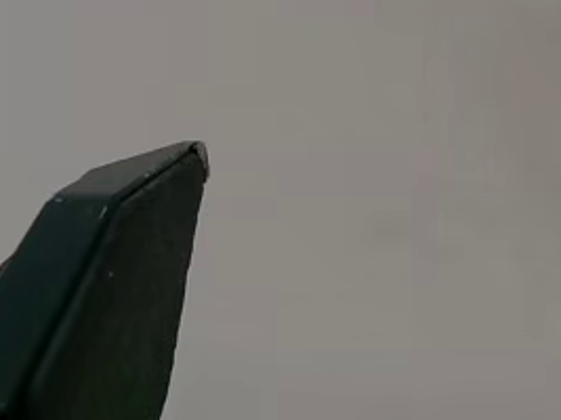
- range to the spot at pixel (236, 49): 25.2 cm.
- the spot at pixel (478, 334) range from camera: 17.3 cm.
- shallower of the spot at pixel (137, 187) and the spot at pixel (549, 192): The spot at pixel (137, 187).
- distance from the spot at pixel (78, 145) to the spot at pixel (137, 187): 16.3 cm.
- lens-to-spot at pixel (160, 313) distance: 8.9 cm.
- the spot at pixel (78, 145) distance from lens: 24.2 cm.
